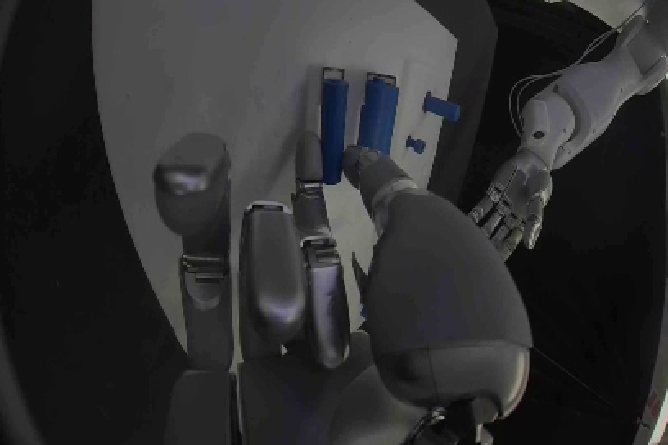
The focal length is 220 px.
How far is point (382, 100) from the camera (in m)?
0.150
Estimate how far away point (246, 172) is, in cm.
12.2
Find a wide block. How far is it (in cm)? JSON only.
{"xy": [379, 112], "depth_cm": 15.3}
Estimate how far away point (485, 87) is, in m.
0.538
